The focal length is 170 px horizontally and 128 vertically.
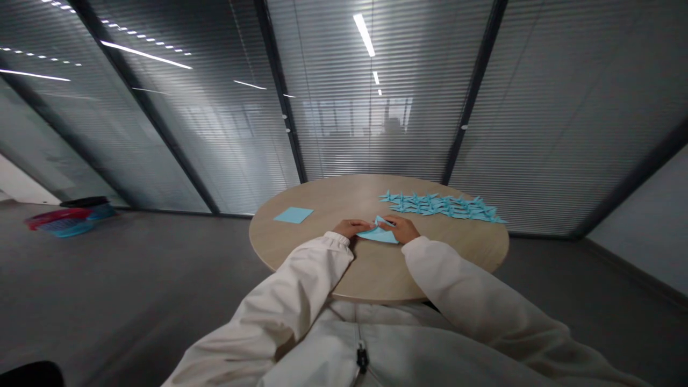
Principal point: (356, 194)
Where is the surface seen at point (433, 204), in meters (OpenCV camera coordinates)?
(0.286, 0.048, 0.640)

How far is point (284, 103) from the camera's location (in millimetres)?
1075

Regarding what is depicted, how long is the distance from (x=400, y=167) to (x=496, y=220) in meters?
1.496

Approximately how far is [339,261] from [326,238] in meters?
0.067

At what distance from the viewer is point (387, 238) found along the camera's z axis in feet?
1.307

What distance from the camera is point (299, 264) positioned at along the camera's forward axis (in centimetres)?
31.5

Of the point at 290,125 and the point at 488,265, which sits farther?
the point at 290,125

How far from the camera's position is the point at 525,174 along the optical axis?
113.3cm

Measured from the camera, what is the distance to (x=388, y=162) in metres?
2.030

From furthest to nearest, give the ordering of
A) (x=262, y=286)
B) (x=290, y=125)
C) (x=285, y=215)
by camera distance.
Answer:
1. (x=290, y=125)
2. (x=285, y=215)
3. (x=262, y=286)

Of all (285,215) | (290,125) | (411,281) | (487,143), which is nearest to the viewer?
(411,281)

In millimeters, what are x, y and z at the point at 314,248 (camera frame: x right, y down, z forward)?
(-85, 146, 346)

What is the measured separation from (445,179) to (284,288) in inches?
49.74

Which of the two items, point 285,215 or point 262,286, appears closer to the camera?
point 262,286

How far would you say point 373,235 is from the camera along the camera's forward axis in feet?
1.352

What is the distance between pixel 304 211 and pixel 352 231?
27.2cm

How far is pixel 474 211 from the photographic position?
0.584m

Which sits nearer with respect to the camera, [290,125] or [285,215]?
[285,215]

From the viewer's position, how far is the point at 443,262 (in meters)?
0.315

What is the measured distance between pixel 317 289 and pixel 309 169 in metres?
1.329

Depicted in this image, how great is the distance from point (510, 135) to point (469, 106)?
0.368 meters

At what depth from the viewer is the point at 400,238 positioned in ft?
1.281

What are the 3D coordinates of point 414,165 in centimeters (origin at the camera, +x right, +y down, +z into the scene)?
(68.0, -45.2, 199.7)
